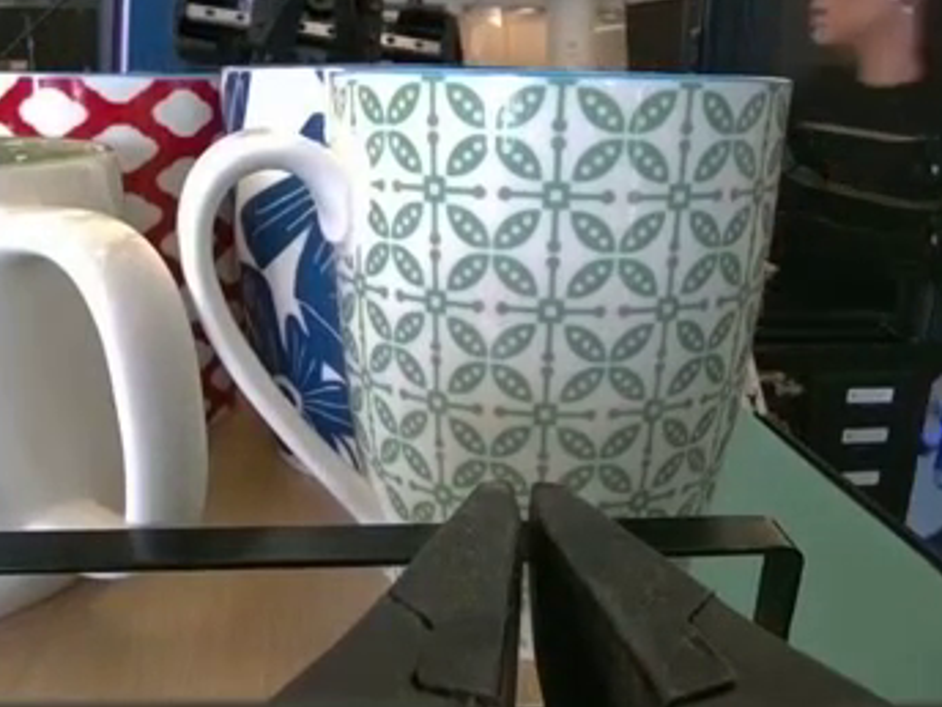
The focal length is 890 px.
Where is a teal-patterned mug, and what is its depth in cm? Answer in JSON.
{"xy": [549, 201], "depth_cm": 13.5}
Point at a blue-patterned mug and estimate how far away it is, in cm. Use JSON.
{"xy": [275, 94], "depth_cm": 19.5}
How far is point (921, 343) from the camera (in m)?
0.878
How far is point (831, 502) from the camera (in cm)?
54.0
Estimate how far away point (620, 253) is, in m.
0.138
